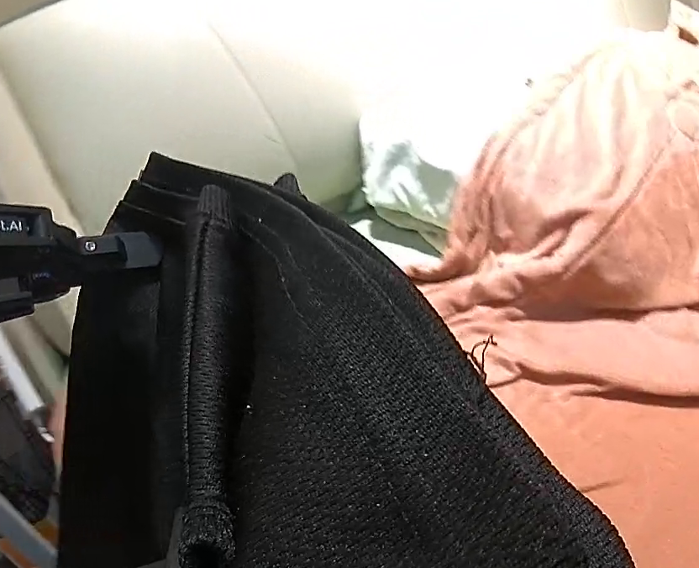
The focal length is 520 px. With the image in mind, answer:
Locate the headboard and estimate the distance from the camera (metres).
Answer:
(230, 76), 0.529 metres

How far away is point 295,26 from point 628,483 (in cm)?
54.6

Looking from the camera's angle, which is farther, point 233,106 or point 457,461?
point 233,106

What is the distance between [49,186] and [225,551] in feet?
1.554

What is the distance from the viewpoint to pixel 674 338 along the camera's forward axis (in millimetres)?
315

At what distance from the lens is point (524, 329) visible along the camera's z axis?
325mm

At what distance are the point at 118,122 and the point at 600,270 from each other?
44.1 cm

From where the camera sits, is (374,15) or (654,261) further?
(374,15)

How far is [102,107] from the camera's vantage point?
0.469m

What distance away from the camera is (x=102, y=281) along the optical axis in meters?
0.164

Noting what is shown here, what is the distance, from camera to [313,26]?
574mm

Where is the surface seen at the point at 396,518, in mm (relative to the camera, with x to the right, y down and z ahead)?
(8, 34, 75)

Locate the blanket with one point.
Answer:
(692,370)

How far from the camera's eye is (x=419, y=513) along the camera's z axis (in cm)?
7.4

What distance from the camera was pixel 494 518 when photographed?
69 mm

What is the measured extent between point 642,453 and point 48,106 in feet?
1.859

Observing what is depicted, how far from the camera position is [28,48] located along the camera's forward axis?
43.1 centimetres

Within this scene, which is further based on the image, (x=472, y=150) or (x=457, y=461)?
(x=472, y=150)

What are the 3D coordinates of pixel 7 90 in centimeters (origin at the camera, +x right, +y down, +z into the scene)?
(-31.5, -21.1, 42.1)
